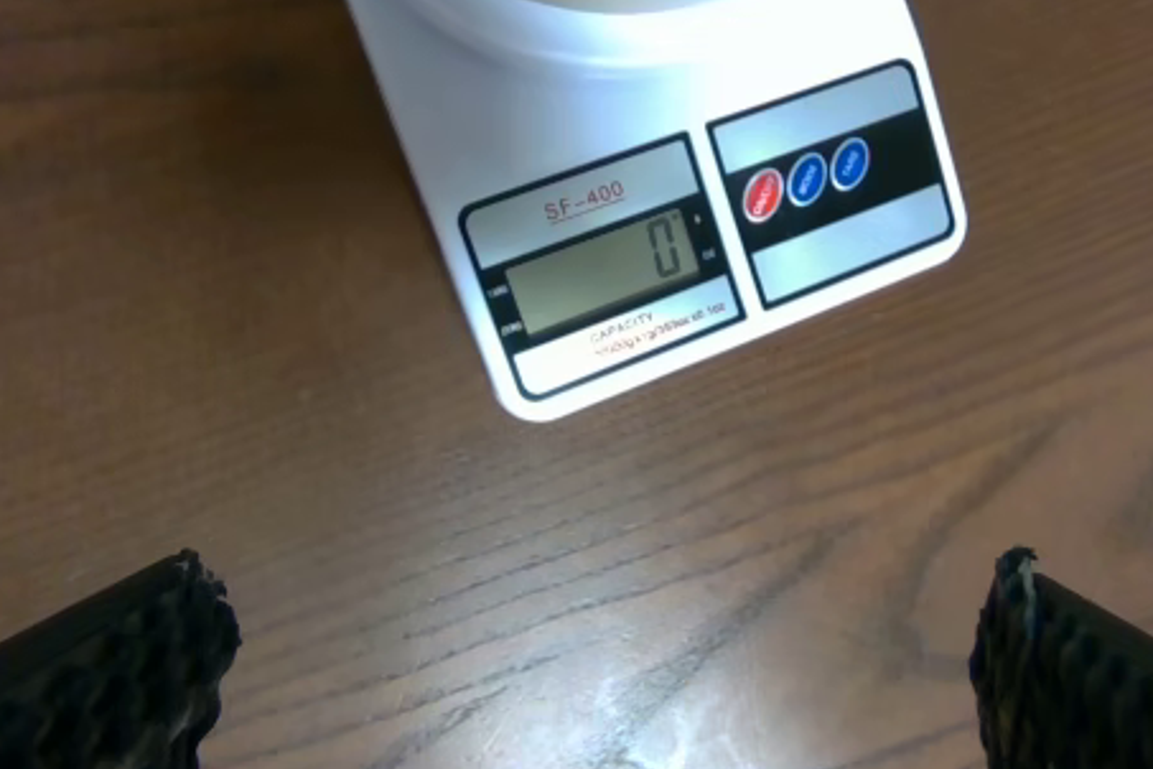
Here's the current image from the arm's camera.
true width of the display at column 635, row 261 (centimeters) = 1.9
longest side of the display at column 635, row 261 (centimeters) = 5.0
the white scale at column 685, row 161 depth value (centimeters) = 22.8
